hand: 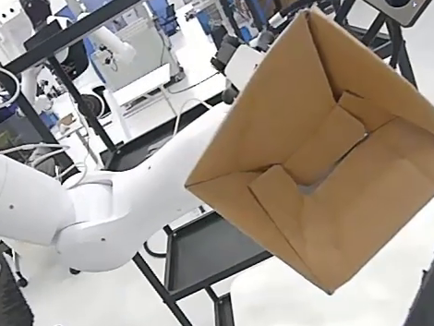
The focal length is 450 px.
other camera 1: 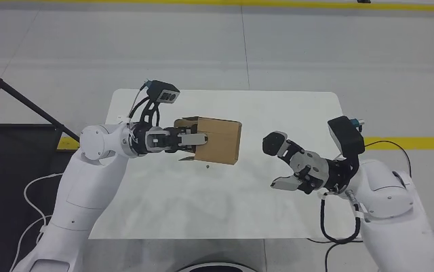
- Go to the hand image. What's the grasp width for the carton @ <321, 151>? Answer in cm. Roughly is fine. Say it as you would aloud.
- Nine centimetres.
